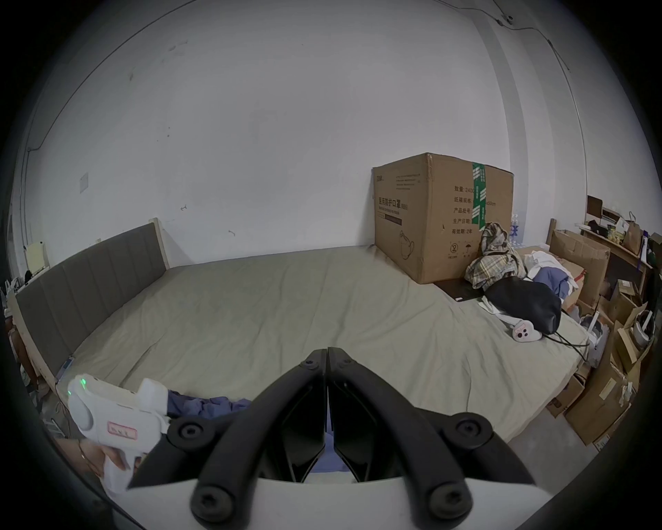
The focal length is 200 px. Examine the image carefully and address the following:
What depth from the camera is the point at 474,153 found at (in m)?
1.097

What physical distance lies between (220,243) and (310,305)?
2.903 feet

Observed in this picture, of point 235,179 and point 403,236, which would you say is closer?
point 403,236

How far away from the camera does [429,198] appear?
0.605 m

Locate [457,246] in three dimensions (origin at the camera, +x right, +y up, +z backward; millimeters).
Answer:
(506, 76, -679)

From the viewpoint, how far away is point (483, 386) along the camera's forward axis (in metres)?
0.277

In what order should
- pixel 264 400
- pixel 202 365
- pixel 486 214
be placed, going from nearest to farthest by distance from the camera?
pixel 264 400 < pixel 202 365 < pixel 486 214

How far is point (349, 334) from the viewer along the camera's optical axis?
49.1 centimetres

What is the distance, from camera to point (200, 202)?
3.404ft

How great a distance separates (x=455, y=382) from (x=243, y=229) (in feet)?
4.126

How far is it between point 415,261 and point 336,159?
2.497 ft

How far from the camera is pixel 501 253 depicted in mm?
561

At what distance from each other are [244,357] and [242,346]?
0.141 ft

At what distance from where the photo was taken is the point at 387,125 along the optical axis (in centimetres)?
100.3

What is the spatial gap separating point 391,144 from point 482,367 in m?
1.244

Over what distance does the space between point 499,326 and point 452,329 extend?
166 mm

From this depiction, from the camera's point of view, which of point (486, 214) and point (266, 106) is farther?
point (266, 106)

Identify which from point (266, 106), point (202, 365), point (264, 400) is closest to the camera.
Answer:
point (264, 400)

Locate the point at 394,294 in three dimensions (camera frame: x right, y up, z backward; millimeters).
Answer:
(223, -101, -659)

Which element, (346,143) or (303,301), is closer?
(303,301)

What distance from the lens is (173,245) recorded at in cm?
109.3

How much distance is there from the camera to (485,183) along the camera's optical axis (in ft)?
1.935

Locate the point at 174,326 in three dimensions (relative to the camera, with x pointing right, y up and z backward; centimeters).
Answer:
(-53.7, -20.8, -51.4)
